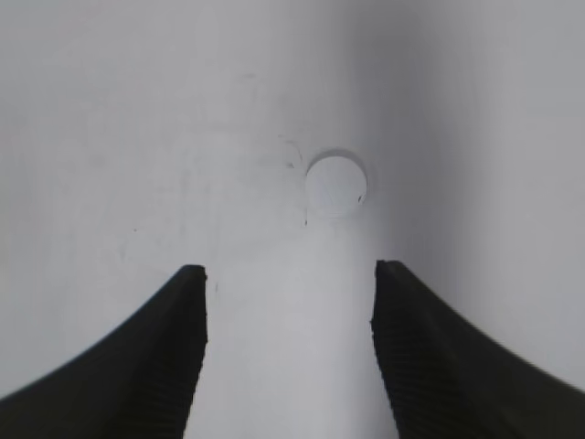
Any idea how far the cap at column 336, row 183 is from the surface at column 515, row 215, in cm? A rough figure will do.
11
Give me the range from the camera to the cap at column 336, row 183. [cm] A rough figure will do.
28
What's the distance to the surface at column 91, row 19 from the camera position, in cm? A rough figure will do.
29
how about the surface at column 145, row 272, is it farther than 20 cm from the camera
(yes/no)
yes
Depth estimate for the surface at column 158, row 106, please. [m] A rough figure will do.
0.29
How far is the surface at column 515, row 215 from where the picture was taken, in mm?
268
